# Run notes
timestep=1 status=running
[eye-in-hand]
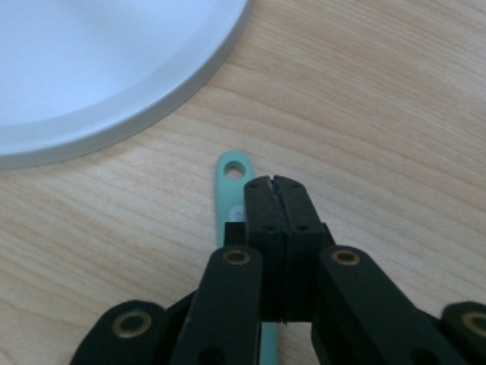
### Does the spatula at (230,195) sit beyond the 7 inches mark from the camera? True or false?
false

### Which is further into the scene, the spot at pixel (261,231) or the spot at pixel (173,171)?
the spot at pixel (173,171)

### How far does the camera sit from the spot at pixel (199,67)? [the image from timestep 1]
5.2 inches

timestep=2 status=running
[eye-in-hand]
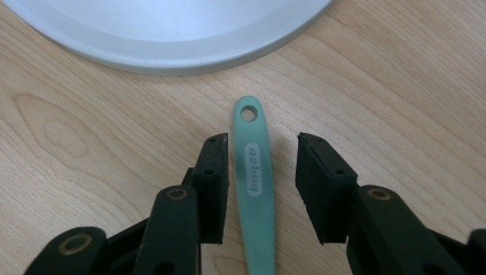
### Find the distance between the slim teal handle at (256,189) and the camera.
4.7 inches

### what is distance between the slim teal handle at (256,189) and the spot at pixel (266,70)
2.3 inches

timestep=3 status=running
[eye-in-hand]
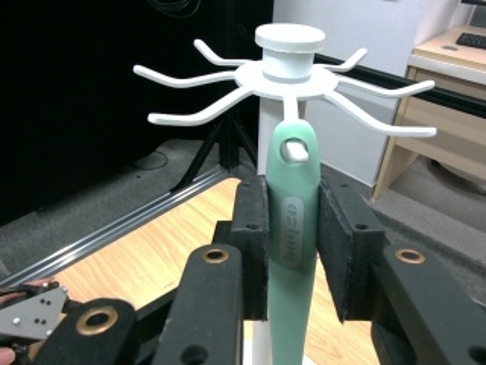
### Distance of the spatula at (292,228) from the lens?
4.0 inches

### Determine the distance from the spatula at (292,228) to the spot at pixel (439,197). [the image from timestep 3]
72.9 inches

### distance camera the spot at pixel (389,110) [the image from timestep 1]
5.6 inches

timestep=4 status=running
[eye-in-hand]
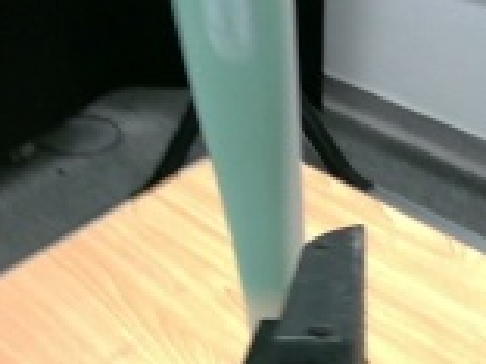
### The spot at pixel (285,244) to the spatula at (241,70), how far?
1.1 inches

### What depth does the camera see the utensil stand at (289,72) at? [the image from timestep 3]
4.7 inches

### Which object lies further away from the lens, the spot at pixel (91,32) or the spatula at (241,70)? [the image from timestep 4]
the spot at pixel (91,32)

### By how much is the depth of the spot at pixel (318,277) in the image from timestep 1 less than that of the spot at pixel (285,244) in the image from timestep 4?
1.3 inches

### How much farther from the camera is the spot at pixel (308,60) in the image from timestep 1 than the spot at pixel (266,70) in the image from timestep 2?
0.9 inches

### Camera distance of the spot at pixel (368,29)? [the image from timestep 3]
50.2 inches

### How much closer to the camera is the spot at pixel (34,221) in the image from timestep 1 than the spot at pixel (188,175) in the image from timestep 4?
23.8 inches

